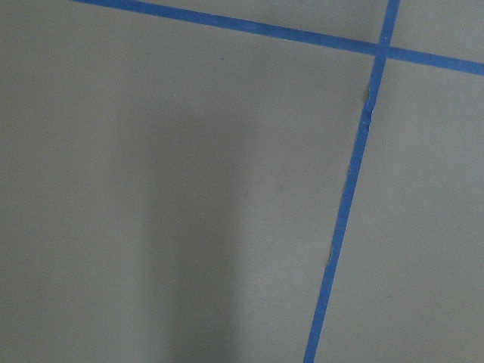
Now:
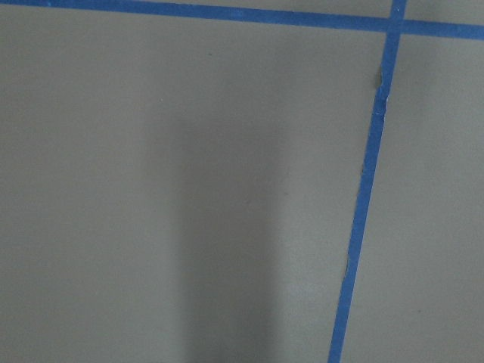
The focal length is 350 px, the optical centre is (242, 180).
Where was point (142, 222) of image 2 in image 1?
[146, 206]
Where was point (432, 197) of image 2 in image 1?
[405, 197]
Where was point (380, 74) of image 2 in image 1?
[368, 90]
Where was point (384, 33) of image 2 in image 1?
[373, 56]
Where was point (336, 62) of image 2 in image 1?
[332, 76]
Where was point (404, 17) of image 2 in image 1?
[390, 45]
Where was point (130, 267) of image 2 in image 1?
[130, 248]
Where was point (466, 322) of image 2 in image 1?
[428, 308]
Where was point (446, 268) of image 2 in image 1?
[414, 259]
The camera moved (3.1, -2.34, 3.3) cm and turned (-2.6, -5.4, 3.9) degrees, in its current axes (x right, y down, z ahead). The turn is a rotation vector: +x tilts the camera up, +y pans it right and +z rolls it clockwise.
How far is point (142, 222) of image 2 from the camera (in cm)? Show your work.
In image 1: (146, 206)
Lens distortion: small
Corrected for the turn = (146, 206) rotated by (2.6, 5.4, -3.9) degrees = (182, 195)
Shift in x = 182 − 142 = 40 px
Pixels from centre = 182 − 242 = -60 px
Depth = (focal length × move right − pixels from centre × move ahead) ÷ shift = (350 × 3.1 − (-60) × 3.3) ÷ 40 = (1085 − (-198)) ÷ 40 = 1283 ÷ 40 = 32.1 cm
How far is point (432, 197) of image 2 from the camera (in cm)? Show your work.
In image 1: (405, 197)
Lens distortion: small
Corrected for the turn = (405, 197) rotated by (2.6, 5.4, -3.9) degrees = (447, 169)
Shift in y = 169 − 197 = -28 px
Pixels from centre = 169 − 180 = -11 px
Depth = (focal length × move down − pixels from centre × move ahead) ÷ shift = (350 × (-2.34) − (-11) × 3.3) ÷ (-28) = (-819 − (-36.3)) ÷ (-28) = -782.7 ÷ (-28) = 28.0 cm
